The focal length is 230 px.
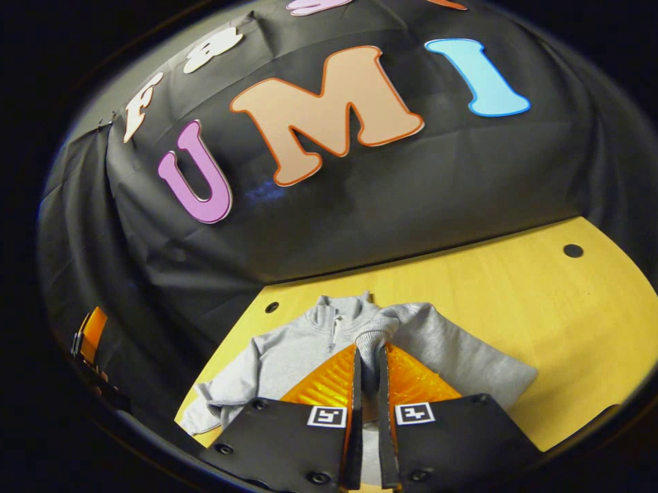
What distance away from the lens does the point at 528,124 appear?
25.9 cm

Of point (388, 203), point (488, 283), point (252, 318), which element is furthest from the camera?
point (252, 318)

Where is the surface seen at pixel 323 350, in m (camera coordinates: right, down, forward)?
(-0.019, 0.245, 0.415)

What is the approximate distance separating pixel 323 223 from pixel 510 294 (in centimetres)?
47.7

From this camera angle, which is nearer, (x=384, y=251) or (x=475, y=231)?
(x=475, y=231)

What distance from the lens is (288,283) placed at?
2.550ft

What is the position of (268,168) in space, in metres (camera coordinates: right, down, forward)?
(-0.157, -0.217, 0.505)

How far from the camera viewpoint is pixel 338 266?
0.648m

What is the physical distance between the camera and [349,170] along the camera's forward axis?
18.57 inches

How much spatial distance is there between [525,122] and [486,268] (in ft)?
1.364

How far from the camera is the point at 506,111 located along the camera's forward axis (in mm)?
268

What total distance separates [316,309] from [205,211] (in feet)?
1.520

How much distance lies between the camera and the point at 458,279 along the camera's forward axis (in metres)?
0.424

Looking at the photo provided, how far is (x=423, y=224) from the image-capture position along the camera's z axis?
49.3 centimetres

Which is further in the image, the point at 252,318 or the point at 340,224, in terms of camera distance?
the point at 252,318

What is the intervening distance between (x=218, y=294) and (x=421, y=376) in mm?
839

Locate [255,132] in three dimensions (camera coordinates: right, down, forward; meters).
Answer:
(-0.193, -0.312, 0.451)

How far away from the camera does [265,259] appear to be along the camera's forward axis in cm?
69.7

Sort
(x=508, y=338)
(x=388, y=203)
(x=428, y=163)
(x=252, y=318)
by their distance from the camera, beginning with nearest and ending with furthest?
1. (x=508, y=338)
2. (x=428, y=163)
3. (x=388, y=203)
4. (x=252, y=318)

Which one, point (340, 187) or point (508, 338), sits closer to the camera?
point (508, 338)

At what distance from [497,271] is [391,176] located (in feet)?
1.122

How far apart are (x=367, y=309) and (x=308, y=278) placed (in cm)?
33.1

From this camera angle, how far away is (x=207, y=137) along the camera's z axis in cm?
47.5
